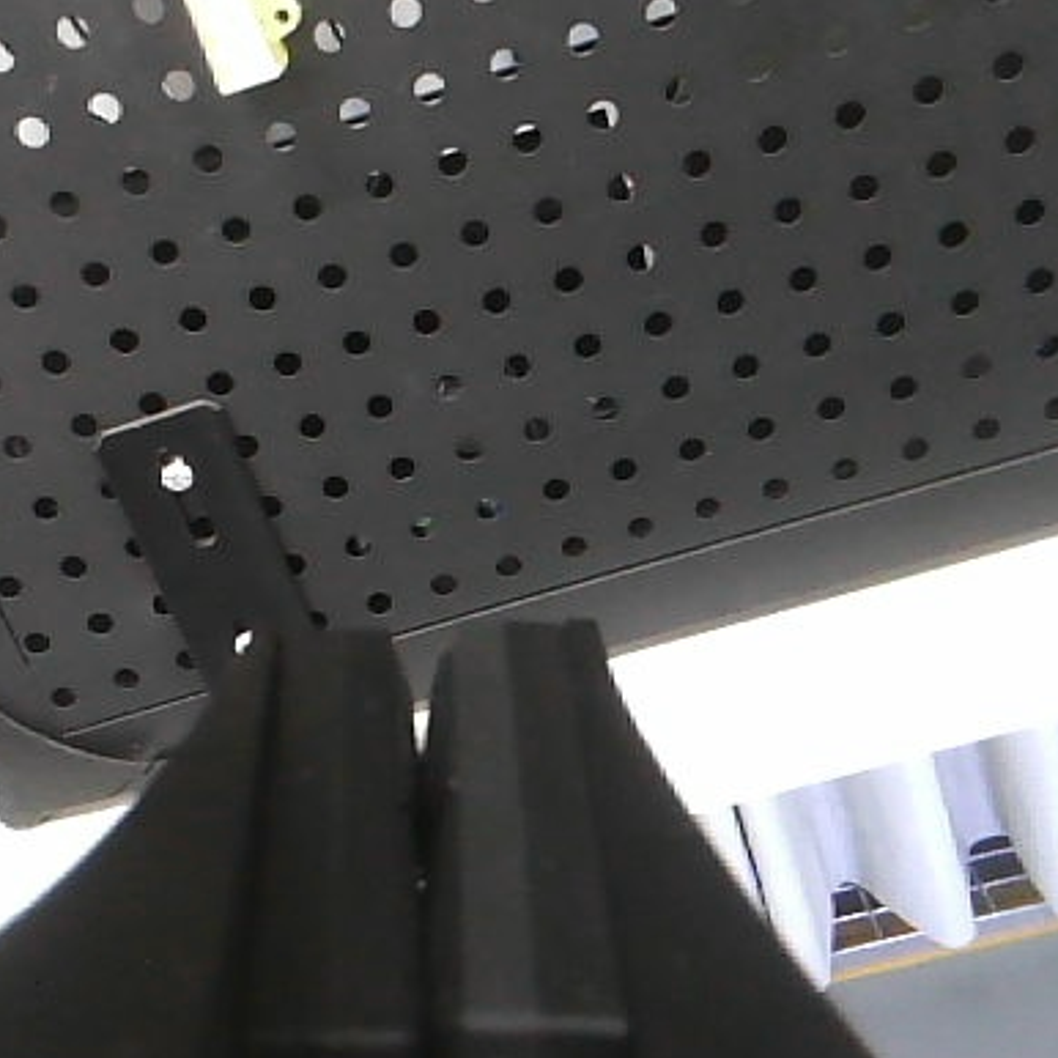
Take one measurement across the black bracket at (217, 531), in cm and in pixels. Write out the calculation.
Physical size ~ 3.0 cm
Edges: (148, 564), (265, 509)
Size in pixels = sqrt((265 - 148)**2 + (564 - 509)**2) = 129 px
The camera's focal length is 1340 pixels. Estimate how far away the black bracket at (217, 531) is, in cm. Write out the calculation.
Distance from the camera = focal length * physical size / size in pixels = 1340 * 3.0 / 129 = 31.2 cm
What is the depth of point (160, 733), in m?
0.32
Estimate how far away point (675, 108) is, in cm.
26.9
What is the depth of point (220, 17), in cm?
24.4
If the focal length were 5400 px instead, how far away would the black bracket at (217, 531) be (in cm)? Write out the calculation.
Distance from the camera = focal length * physical size / size in pixels = 5400 * 3.0 / 129 = 125.6 cm
